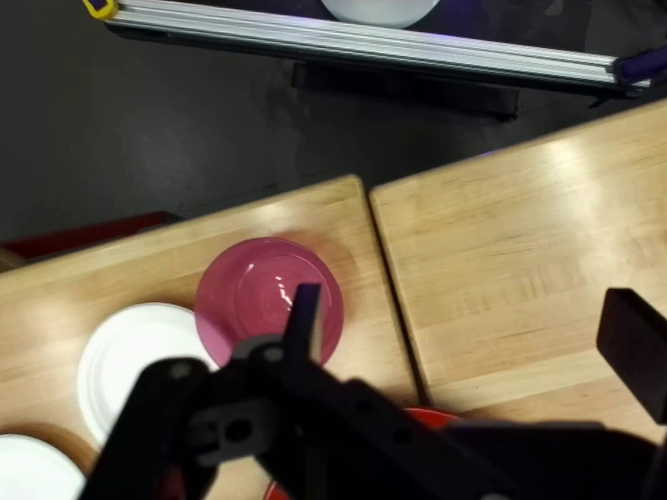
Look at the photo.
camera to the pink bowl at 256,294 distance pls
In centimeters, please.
~44.7 cm

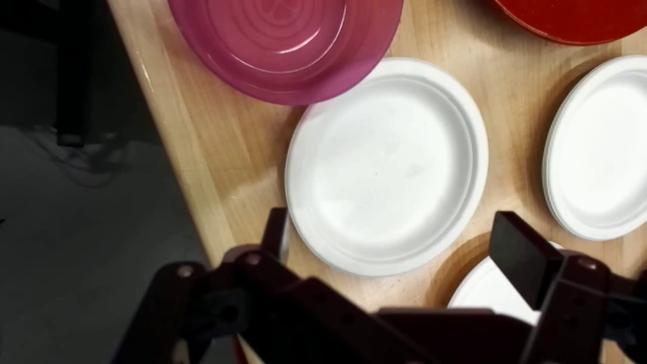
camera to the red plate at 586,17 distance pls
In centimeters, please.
~26.5 cm

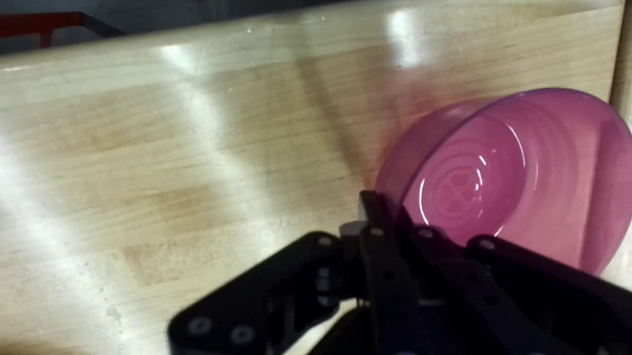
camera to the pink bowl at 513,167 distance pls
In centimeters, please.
~19.3 cm

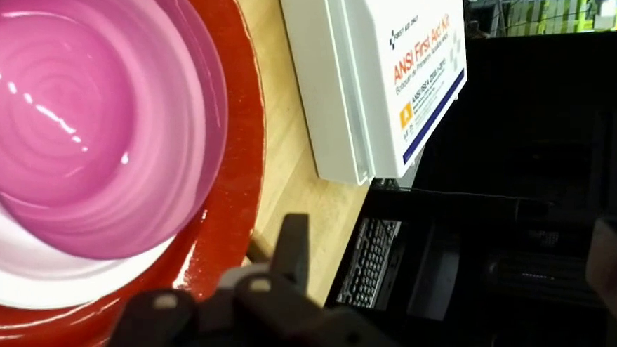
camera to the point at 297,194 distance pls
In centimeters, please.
~42.3 cm

